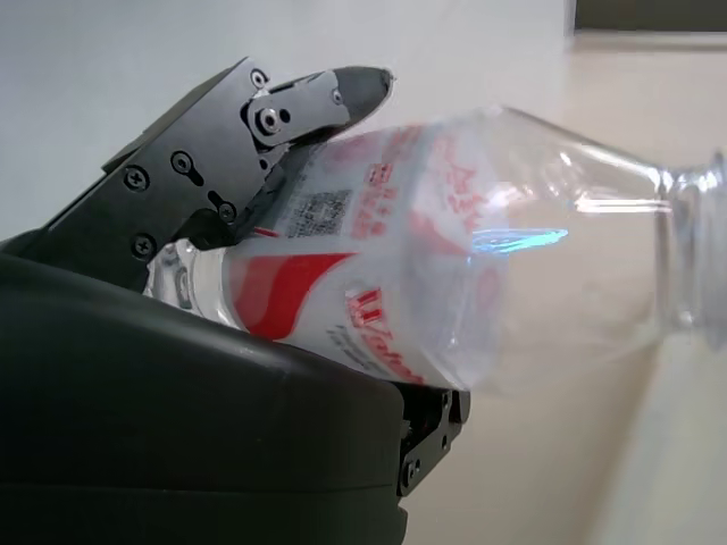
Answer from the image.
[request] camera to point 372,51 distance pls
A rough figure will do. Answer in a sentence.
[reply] Point 372,51 lies at roughly 14 in from the camera.
